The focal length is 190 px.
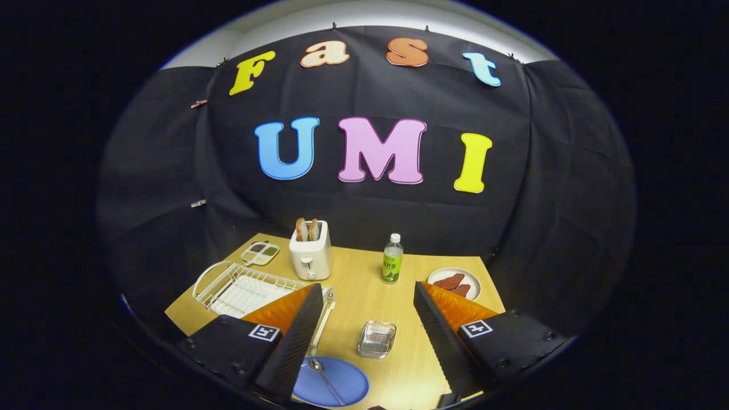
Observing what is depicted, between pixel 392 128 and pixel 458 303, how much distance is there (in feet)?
2.339

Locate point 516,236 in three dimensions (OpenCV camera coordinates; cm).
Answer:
(78.1, 14.4, 76.1)

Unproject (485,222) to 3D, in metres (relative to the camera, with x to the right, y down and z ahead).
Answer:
(0.577, 0.060, 0.802)

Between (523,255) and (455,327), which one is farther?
(523,255)

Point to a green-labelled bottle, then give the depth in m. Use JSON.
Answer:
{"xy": [391, 259], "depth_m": 0.544}

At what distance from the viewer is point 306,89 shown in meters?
0.590

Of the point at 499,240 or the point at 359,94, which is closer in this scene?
the point at 359,94

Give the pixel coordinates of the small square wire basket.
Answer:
(376, 339)

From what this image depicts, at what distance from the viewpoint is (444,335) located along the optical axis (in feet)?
0.231

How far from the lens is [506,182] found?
712mm

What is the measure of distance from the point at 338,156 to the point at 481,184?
643mm

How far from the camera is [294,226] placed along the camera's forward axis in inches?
33.75

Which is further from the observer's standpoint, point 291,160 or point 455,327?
point 291,160

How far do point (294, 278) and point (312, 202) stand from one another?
381 mm

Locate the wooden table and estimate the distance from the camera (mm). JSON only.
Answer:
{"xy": [359, 296], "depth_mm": 532}

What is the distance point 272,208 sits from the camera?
82.6 centimetres

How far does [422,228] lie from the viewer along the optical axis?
82.2cm

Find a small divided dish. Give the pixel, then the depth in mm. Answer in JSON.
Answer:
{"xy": [260, 253], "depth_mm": 691}

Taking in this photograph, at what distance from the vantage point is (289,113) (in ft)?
2.086

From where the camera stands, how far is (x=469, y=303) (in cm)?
9.5

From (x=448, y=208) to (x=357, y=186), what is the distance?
1.356ft

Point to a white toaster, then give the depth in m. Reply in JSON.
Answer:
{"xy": [311, 253], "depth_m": 0.536}

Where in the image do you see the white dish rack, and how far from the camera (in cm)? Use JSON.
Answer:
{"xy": [242, 287], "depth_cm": 48.4}
